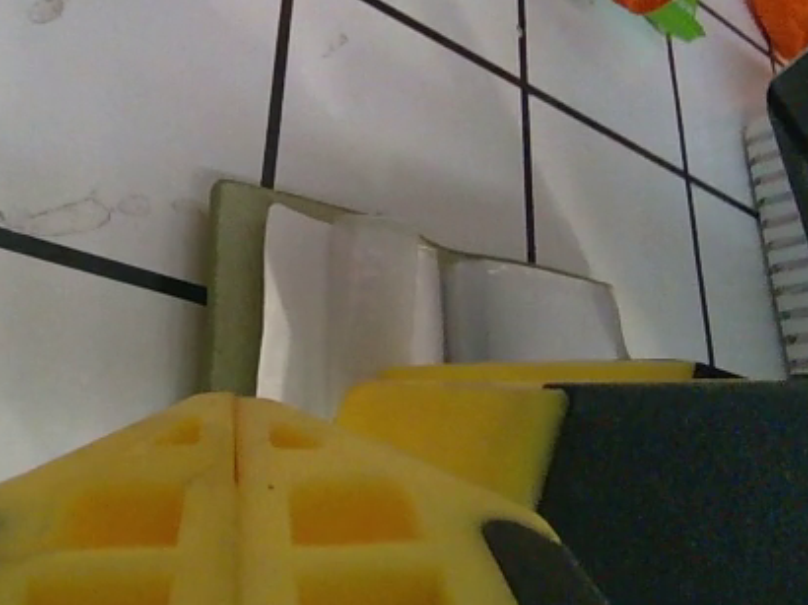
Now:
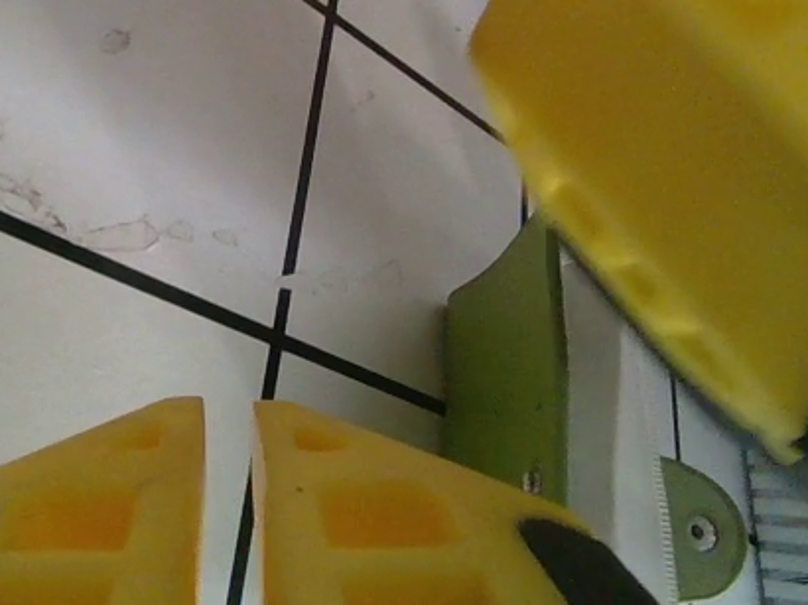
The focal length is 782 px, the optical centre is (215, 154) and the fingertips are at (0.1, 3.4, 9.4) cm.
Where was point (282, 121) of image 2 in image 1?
[245, 76]
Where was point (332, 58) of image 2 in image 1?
[296, 3]
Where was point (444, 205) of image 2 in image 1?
[434, 148]
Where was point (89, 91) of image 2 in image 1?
[20, 66]
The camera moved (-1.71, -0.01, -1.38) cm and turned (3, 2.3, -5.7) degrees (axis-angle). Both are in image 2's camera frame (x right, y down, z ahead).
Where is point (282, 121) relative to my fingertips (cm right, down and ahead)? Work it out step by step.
Match in image 1: (245, 76)
Lens distortion: small
Corrected for the turn = (245, 76) rotated by (-3, -2.3, 5.7) degrees = (219, 119)
Parallax in x = 219 − 282 = -63 px
Pixels from centre = 219 − 215 = 4 px
Depth = (focal length × move right − pixels from centre × move ahead) ÷ parallax = (782 × (-1.71) − 4 × (-1.38)) ÷ (-63) = (-1337.22 − (-5.52)) ÷ (-63) = -1331.7 ÷ (-63) = 21.1 cm
Right of the camera = (x − centre x) × depth ÷ focal length = (282 − 215) × 21.1 ÷ 782 = 1.8 cm
Down from the camera = (y − centre y) × depth ÷ focal length = (121 − 154) × 21.1 ÷ 782 = -0.9 cm
From the fingertips = (right, down, depth) − fingertips = (1.8, -0.9, 21.1) − (0.1, 3.4, 9.4) = (1.7, -4.3, 11.7) cm
Would closing now pinch that exact spot? no
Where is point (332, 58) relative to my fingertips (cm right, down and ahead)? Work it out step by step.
Match in image 1: (296, 3)
Lens distortion: small
Corrected for the turn = (296, 3) rotated by (-3, -2.3, 5.7) degrees = (276, 53)
Parallax in x = 276 − 332 = -56 px
Pixels from centre = 276 − 215 = 61 px
Depth = (focal length × move right − pixels from centre × move ahead) ÷ parallax = (782 × (-1.71) − 61 × (-1.38)) ÷ (-56) = (-1337.22 − (-84.18)) ÷ (-56) = -1253.04 ÷ (-56) = 22.4 cm
Right of the camera = (x − centre x) × depth ÷ focal length = (332 − 215) × 22.4 ÷ 782 = 3.4 cm
Down from the camera = (y − centre y) × depth ÷ focal length = (58 − 154) × 22.4 ÷ 782 = -2.7 cm
From the fingertips = (right, down, depth) − fingertips = (3.4, -2.7, 22.4) − (0.1, 3.4, 9.4) = (3.3, -6.1, 13.0) cm
Would closing now pinch that exact spot? no
